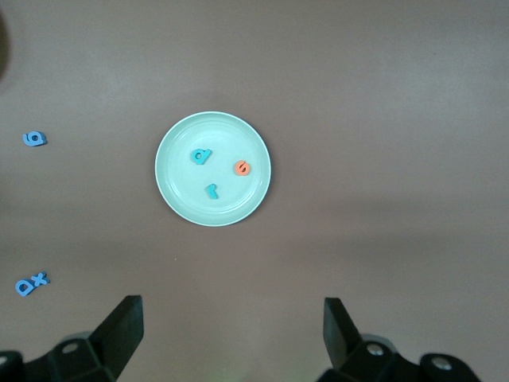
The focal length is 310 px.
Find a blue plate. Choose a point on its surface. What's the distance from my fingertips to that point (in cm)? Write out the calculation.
Where the fingertips would meet: at (236, 304), depth ~ 16.4 cm
Blue plate: at (200, 186), depth ~ 55.2 cm
Forward = object depth - fingertip depth = 55.2 - 16.4 = 38.8 cm
Right of the fingertips ~ -8.9 cm
Down from the fingertips ~ -7.0 cm
Straight-line distance = sqrt(forward**2 + right**2 + down**2) = sqrt(38.8**2 + (-8.9)**2 + (-7.0)**2) = 40.4 cm
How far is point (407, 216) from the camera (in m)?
0.571
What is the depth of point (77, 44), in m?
0.510
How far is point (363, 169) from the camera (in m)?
0.554
